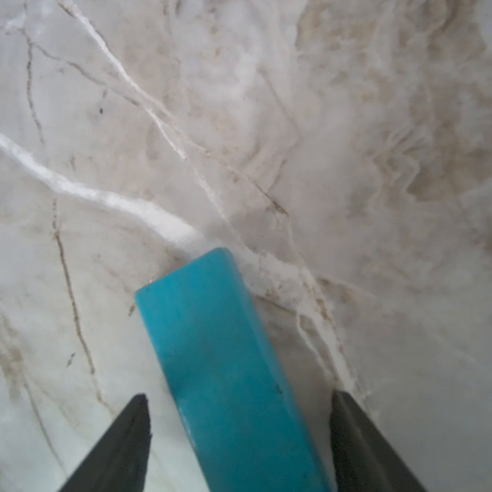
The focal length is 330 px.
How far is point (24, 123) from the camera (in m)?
0.120
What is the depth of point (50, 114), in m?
0.119
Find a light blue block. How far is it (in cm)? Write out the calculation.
Position in the image: (236, 406)
Edges: (182, 421), (286, 379)
Span in the image = √((286 - 182)² + (421 - 379)²) = 112 px
Actual span ≈ 2.9 cm
Depth = focal length × actual span / span in the image = 330 × 2.9 / 112 = 8.5 cm
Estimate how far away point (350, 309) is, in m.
0.099
